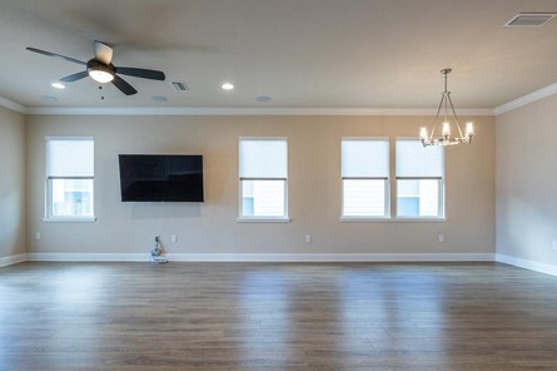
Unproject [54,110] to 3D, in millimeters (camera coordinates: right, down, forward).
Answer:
(-4301, -1403, 6583)

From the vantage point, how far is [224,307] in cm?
361

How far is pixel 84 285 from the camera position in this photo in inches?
181

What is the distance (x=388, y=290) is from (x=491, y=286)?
4.91 feet

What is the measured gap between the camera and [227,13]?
11.1 feet

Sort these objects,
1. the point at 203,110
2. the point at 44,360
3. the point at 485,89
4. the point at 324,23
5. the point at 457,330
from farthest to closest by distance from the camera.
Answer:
the point at 203,110
the point at 485,89
the point at 324,23
the point at 457,330
the point at 44,360

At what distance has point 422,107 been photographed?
21.7 ft

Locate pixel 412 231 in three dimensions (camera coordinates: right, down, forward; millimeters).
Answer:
(2588, 908, 6606)

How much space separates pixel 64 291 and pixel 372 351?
388 cm

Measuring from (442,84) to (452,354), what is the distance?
4.16 metres

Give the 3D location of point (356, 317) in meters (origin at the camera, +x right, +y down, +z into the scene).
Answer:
(0.77, 1.32, 3.31)

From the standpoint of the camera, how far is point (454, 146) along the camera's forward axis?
677cm

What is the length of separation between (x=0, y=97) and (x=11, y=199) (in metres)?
1.80

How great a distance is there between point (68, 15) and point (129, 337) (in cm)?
308

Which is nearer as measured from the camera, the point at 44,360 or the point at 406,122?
the point at 44,360

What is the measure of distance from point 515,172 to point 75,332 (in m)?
7.10

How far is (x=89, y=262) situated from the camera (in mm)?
6330

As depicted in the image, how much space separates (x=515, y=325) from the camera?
3.13 meters

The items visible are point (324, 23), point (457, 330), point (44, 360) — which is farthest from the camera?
point (324, 23)

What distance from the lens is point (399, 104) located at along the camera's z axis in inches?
253

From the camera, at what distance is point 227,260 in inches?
256

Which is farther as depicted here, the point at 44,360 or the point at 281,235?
the point at 281,235

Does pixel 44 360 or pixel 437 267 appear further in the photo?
pixel 437 267
